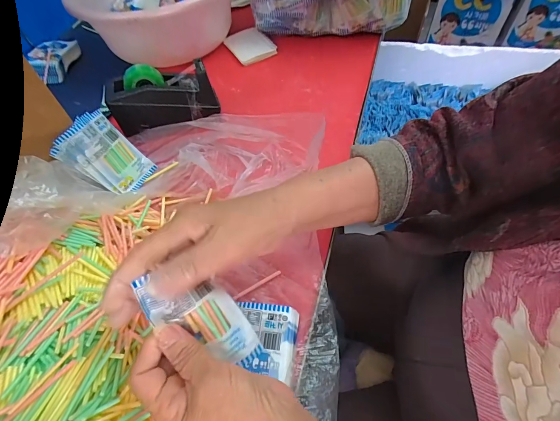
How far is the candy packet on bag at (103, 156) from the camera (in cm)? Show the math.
Edges: (70, 125), (137, 190)
Actual span: about 12.0 cm
Span in the image = sqrt((137 - 70)^2 + (190 - 125)^2) = 93 px
Focal length: about 310 px
Distance = focal length * actual span / span in the image = 310 * 12.0 / 93 = 40.0 cm
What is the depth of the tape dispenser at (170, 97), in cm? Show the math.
Edges: (109, 110), (210, 84)
Actual span: about 15.5 cm
Span in the image = sqrt((210 - 109)^2 + (110 - 84)^2) = 104 px
Distance = focal length * actual span / span in the image = 310 * 15.5 / 104 = 46.2 cm
